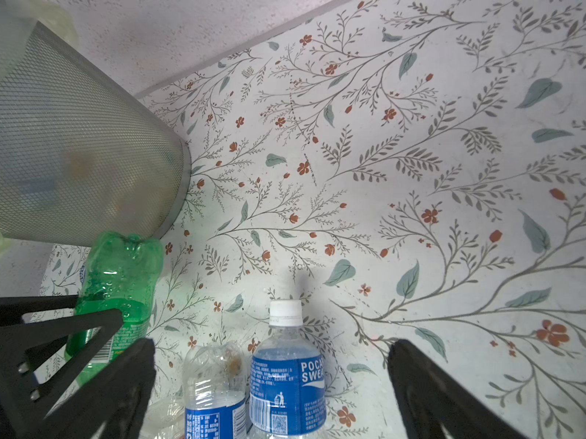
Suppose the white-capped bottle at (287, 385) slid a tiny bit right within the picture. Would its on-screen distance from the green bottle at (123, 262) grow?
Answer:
yes
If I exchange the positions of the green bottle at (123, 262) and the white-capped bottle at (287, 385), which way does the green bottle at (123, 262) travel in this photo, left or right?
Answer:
right
